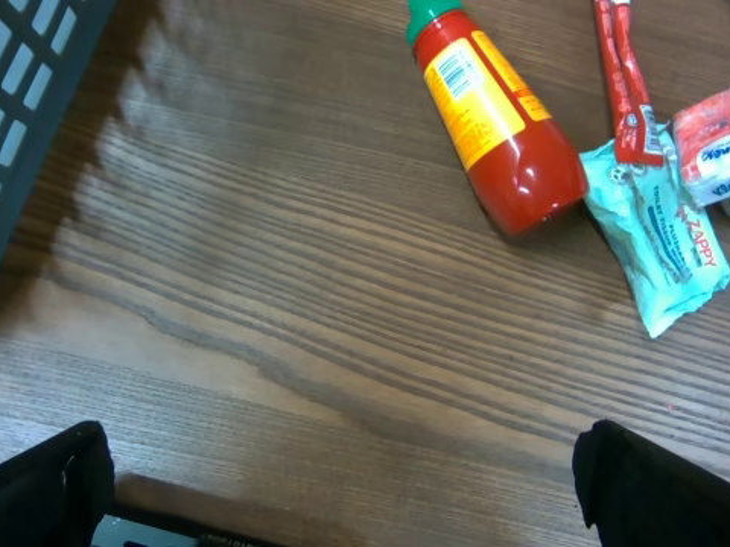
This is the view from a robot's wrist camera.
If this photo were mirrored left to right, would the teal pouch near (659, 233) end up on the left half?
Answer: yes
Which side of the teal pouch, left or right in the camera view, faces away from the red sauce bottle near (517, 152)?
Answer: right
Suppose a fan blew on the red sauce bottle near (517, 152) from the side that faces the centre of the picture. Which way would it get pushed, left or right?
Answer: right
